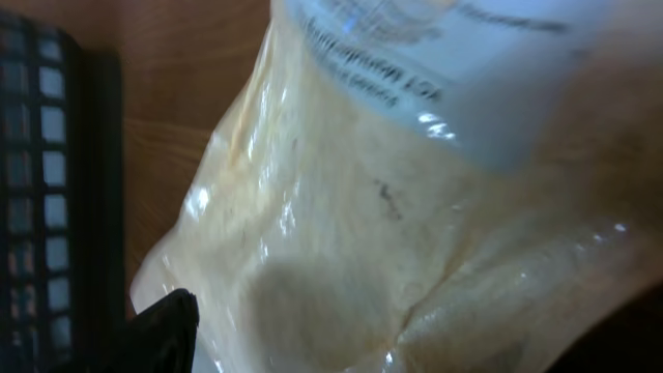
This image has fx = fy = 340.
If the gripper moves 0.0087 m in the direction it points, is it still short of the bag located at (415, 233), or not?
Yes.

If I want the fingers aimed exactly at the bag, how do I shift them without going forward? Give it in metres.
Right: 0.028 m; up: 0.012 m.

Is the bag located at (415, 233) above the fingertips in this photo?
Yes.

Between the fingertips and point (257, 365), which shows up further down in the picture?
Point (257, 365).

